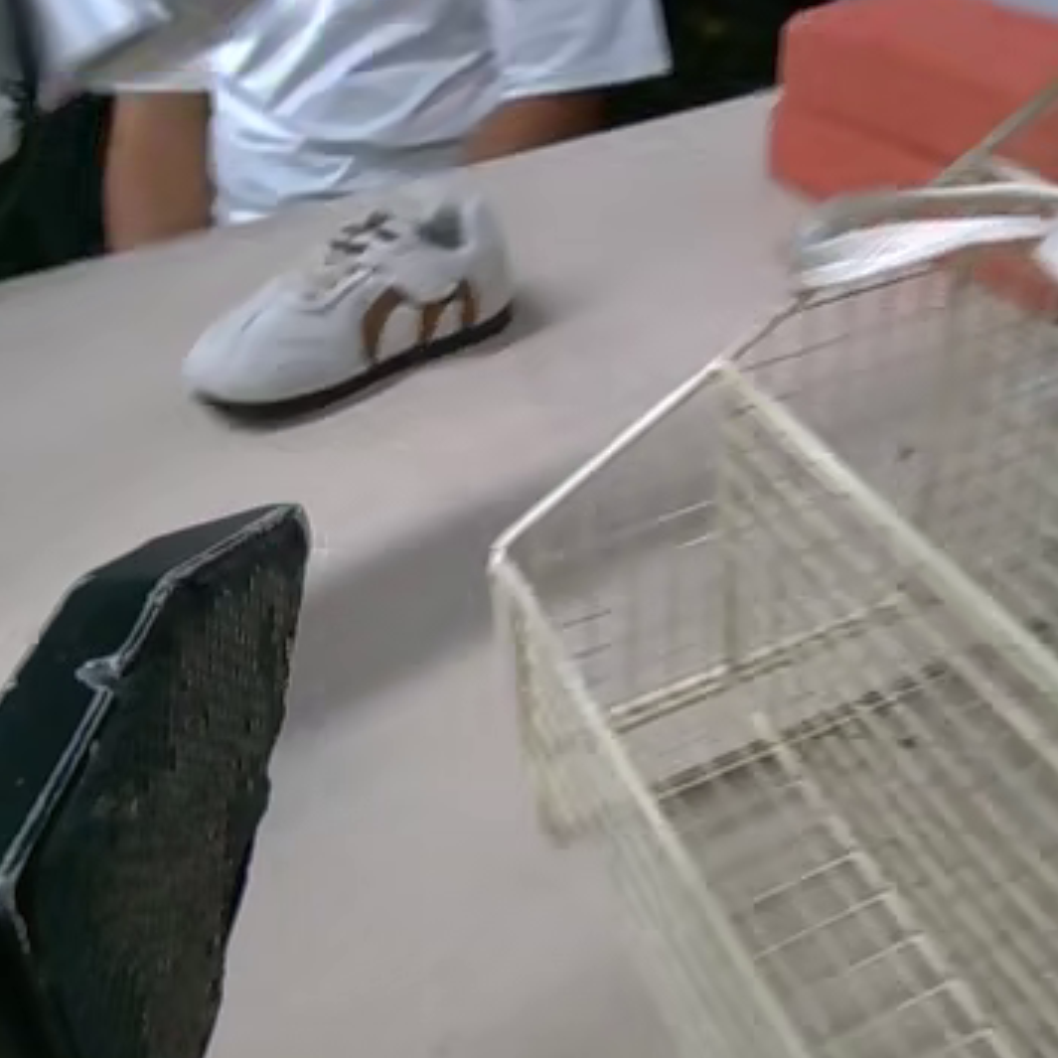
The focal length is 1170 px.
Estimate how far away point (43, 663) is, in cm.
6.9
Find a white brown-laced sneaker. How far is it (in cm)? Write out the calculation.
Location: (409, 284)
Endpoints: (187, 374), (503, 242)
Apparent size = √((503 - 187)² + (374 - 242)²) = 342 px
True size ≈ 15.1 cm
Depth = focal length × true size / apparent size = 1170 × 15.1 / 342 = 51.7 cm
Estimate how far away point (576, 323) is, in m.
0.56
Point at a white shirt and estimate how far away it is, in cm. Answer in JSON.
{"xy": [362, 70], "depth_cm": 92.7}
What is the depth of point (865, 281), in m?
0.25
